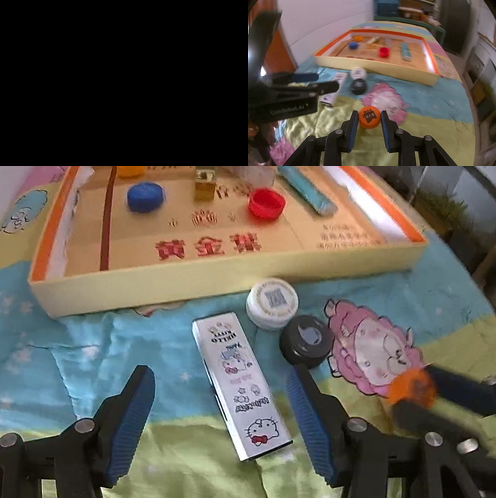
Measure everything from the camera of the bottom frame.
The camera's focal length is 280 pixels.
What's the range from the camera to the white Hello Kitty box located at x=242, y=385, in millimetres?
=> 130 millimetres from the camera.
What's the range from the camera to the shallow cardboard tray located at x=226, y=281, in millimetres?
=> 163 millimetres from the camera.
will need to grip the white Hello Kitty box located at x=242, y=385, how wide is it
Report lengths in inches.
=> Just about 1.0 inches.
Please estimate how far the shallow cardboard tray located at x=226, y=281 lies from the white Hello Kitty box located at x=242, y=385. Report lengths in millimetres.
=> The distance is about 62 millimetres.
